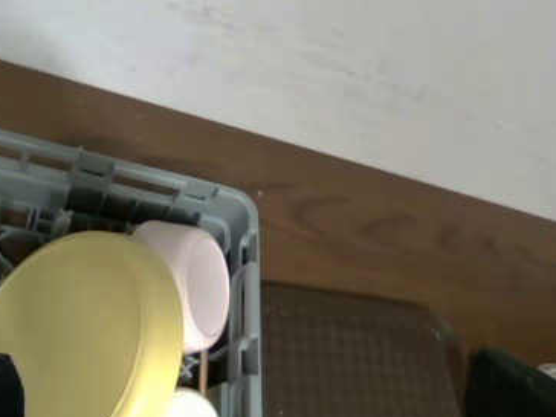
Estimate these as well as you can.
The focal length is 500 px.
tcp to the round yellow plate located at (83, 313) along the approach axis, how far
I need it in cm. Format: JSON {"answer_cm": 18.4}
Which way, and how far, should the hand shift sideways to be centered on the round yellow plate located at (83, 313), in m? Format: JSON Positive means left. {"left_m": 0.099}
